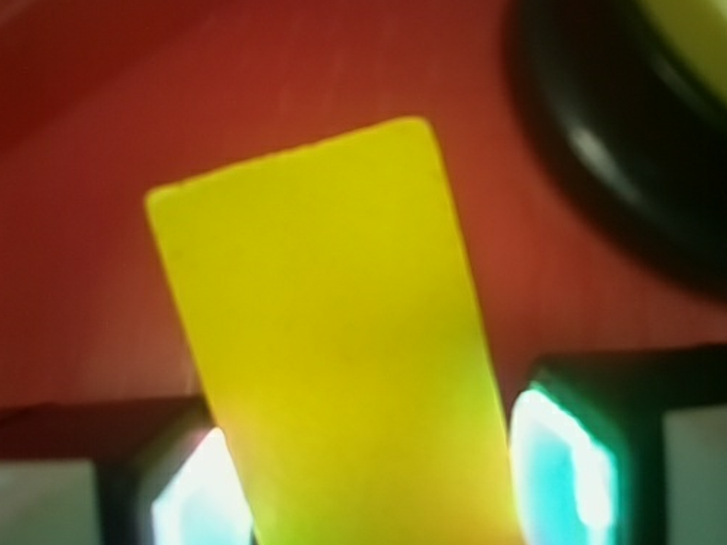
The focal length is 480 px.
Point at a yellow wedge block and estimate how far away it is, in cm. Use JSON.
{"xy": [335, 382], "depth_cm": 5.6}
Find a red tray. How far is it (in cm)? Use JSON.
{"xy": [109, 118], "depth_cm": 7.6}
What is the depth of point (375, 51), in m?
0.081
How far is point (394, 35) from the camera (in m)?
0.082
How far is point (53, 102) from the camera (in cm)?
7.5
